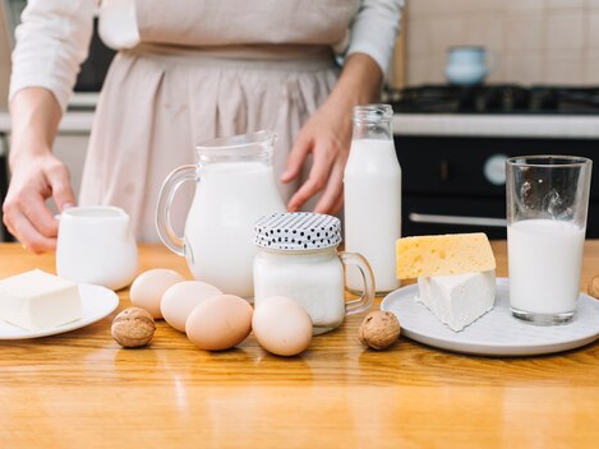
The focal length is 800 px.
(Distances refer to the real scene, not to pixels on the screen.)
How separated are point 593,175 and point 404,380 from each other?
135 centimetres

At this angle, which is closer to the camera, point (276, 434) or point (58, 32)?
point (276, 434)

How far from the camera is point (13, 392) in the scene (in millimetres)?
635

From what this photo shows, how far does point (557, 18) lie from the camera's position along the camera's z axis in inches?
93.1

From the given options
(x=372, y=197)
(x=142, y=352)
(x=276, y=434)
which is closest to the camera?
(x=276, y=434)

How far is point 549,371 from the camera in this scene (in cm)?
65

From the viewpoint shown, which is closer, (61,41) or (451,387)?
(451,387)

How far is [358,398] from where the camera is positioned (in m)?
0.60

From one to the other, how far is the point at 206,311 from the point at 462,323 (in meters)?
0.23

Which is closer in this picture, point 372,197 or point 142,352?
point 142,352

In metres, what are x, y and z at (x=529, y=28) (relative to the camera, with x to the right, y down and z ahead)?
(0.69, -0.59, 2.40)

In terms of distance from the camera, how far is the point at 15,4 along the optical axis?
7.33 ft

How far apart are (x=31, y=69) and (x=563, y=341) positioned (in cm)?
90

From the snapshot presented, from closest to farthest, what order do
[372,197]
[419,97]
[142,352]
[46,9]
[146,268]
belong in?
[142,352] < [372,197] < [146,268] < [46,9] < [419,97]

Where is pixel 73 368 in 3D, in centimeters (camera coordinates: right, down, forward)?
(-19, 12, 68)

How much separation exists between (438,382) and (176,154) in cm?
81

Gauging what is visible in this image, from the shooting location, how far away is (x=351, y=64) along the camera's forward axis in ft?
4.10

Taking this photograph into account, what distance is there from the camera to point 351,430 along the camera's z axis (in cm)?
55

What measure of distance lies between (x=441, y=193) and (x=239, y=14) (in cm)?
88

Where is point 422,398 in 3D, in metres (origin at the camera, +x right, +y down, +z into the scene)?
(0.09, 0.13, 0.60)

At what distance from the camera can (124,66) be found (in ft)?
4.33

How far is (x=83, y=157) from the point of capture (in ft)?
7.14

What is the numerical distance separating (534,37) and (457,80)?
0.36m
